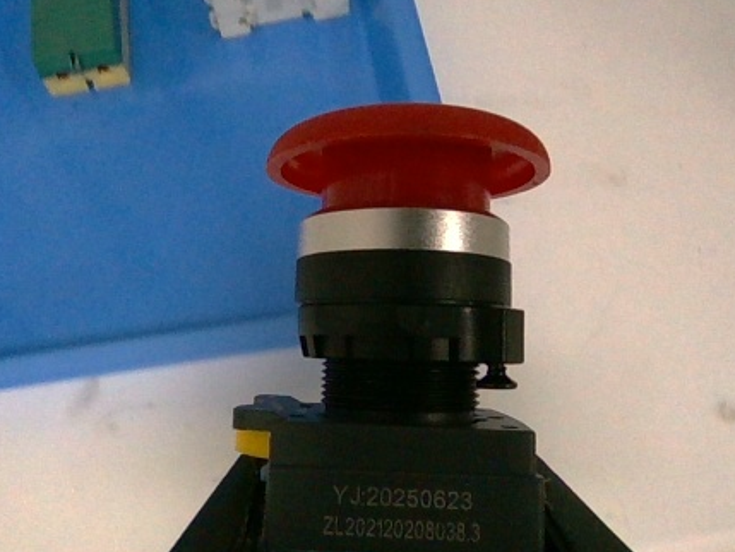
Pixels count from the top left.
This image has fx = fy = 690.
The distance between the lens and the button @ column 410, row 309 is 78 mm.
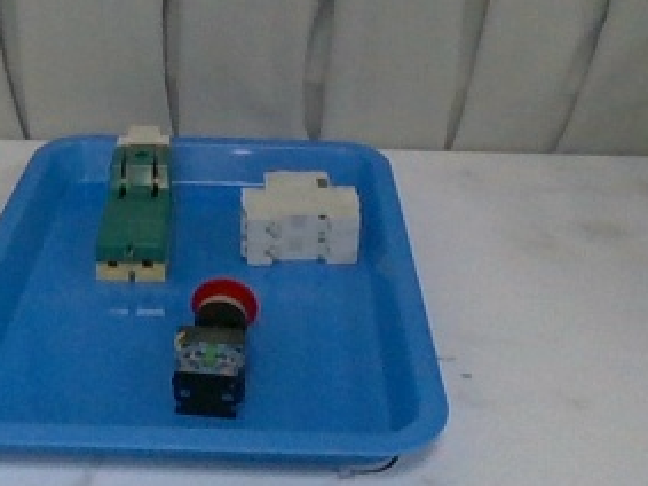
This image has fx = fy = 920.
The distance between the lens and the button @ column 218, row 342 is 475 mm.
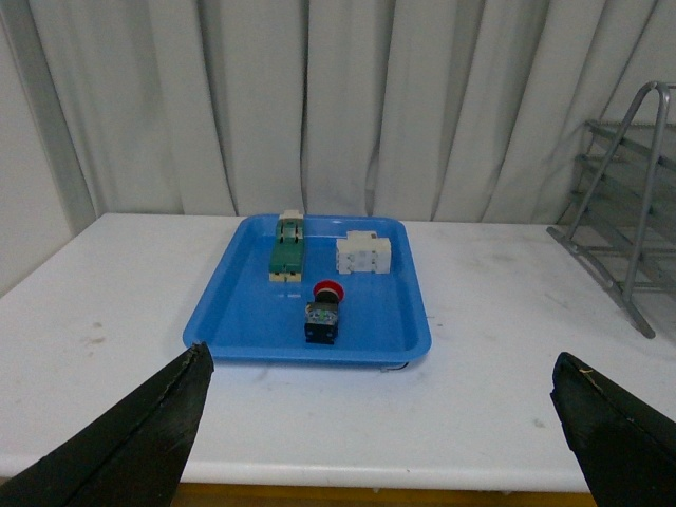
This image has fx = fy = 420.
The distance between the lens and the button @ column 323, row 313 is 474 mm.
